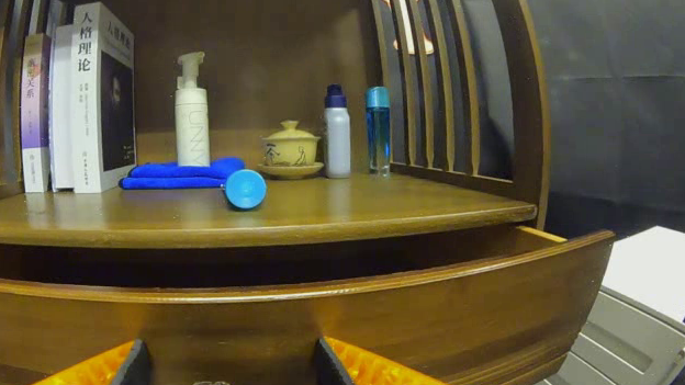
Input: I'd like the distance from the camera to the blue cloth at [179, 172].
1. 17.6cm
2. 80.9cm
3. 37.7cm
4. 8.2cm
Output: 3
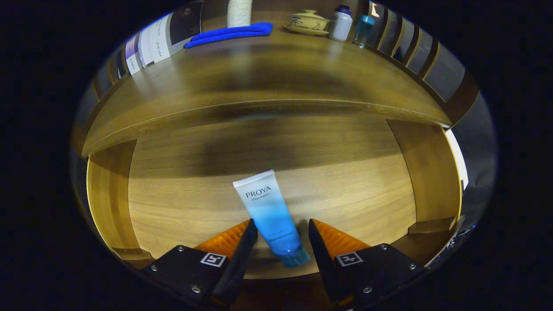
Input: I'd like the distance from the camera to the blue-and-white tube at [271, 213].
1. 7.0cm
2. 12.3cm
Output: 2
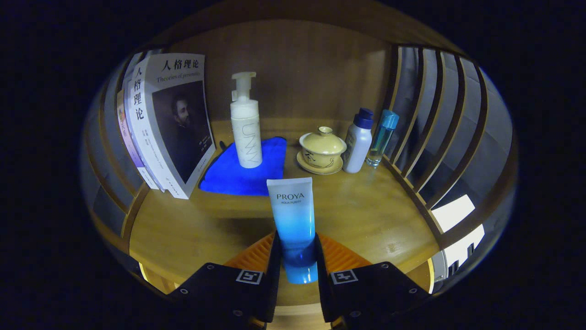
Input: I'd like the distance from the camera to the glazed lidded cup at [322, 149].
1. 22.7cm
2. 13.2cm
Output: 1
